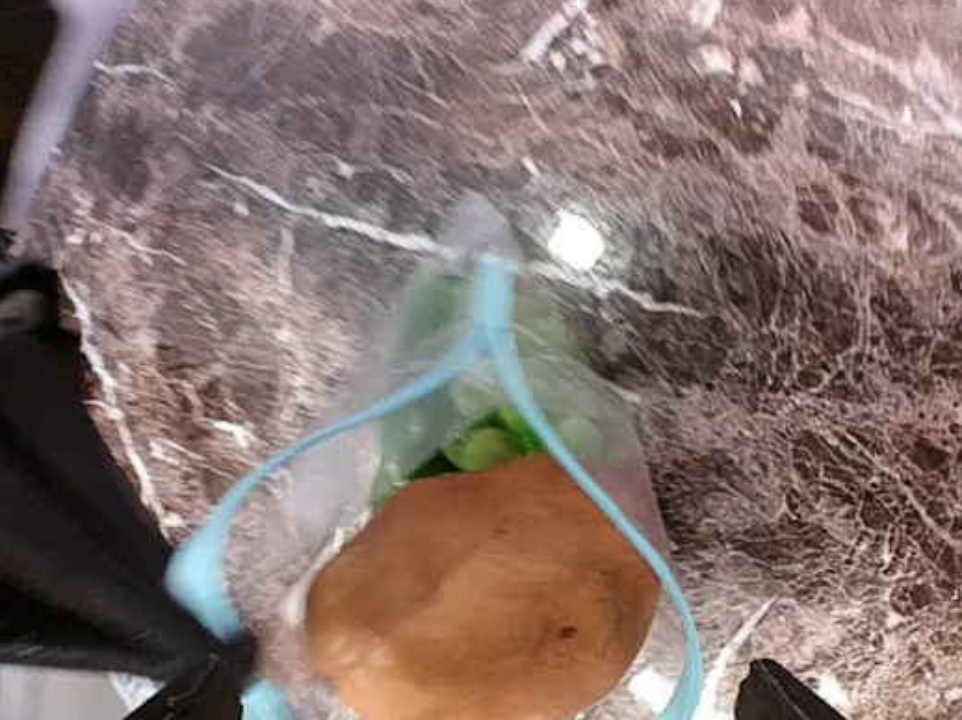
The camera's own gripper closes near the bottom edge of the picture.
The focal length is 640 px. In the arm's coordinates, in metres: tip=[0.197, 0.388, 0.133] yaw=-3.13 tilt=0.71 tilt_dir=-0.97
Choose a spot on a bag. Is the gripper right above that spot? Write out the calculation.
Bag: pixel (448, 572)
Where the gripper would land: (552, 654)
Gap right in the image ~ -0.017 m
Gap up in the image ~ 0.018 m
Image right, in the arm's axes = (cos(yaw), sin(yaw)) = (cos(-3.13), sin(-3.13)) = (-1.000, -0.012)
Image up, in the arm's axes = (-sin(yaw), cos(yaw)) = (0.012, -1.000)
Move = gap right * image right + gap up * image up = -0.017 * (-1.000, -0.012) + 0.018 * (0.012, -1.000) = (0.017, -0.018) m
Goal = tip + move = (0.197, 0.388) + (0.017, -0.018) = (0.214, 0.370) m
Distance to move = sqrt(0.017**2 + (-0.018)**2) = 0.025 m
Lined up (within 0.02 m)? 0.025 >= 0.02, so no
